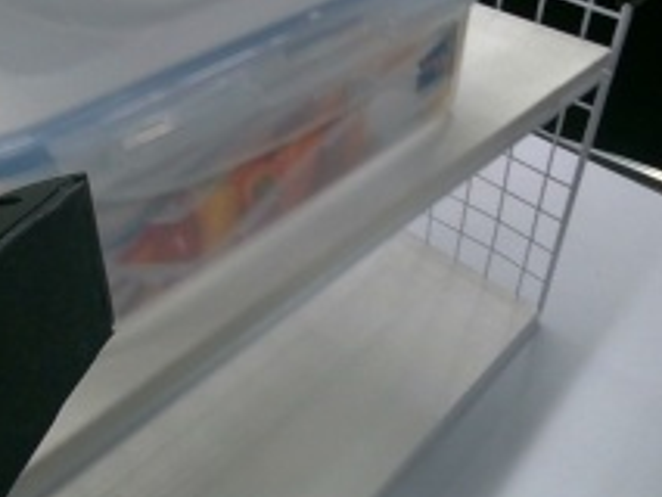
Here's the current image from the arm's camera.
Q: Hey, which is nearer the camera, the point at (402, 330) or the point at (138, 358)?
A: the point at (138, 358)
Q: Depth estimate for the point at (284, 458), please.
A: ~363 mm
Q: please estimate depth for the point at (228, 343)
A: ~190 mm
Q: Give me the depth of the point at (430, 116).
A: ~250 mm
